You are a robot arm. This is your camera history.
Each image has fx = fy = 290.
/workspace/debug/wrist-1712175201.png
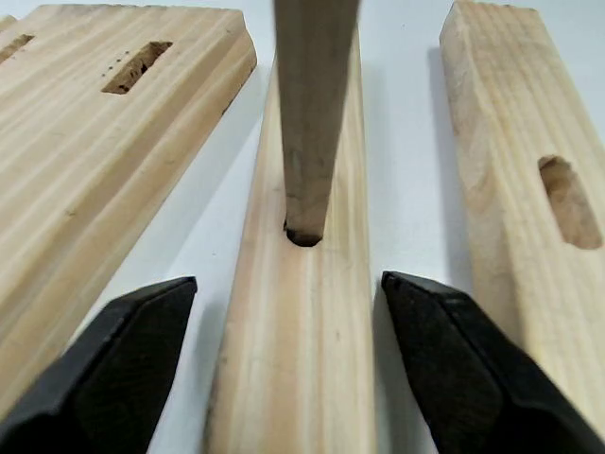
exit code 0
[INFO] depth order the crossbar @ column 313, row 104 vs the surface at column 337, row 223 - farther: the surface at column 337, row 223
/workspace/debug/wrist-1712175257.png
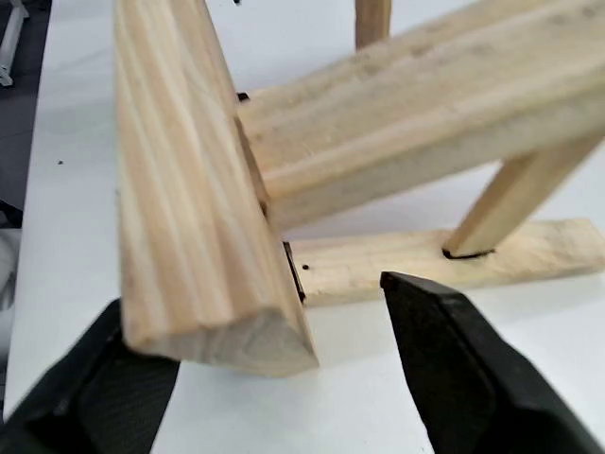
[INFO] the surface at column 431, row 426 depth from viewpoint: 6.9 centimeters
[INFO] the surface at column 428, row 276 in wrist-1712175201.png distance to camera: 11.1 centimeters
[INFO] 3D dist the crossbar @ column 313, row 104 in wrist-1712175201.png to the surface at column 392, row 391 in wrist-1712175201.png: 8.6 centimeters
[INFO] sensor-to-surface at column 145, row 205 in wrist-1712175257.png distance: 6.4 centimeters
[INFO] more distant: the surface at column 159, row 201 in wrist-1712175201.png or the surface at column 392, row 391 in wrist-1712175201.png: the surface at column 159, row 201 in wrist-1712175201.png
